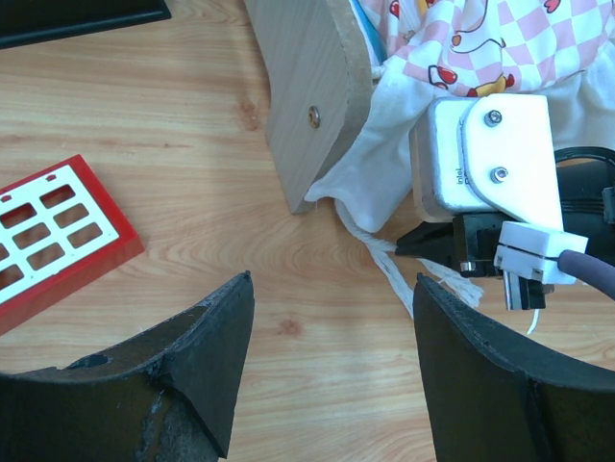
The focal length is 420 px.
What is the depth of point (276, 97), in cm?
28.4
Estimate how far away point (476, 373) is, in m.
0.08
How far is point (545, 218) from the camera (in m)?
0.14
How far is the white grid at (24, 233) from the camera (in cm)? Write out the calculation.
True span ≈ 5.3 cm
Edges: (3, 194), (48, 276)
Span in pixels = √((48 - 3)² + (276 - 194)²) = 94 px
Distance from the camera = focal length · true span / span in pixels = 420 · 5.3 / 94 = 23.7 cm
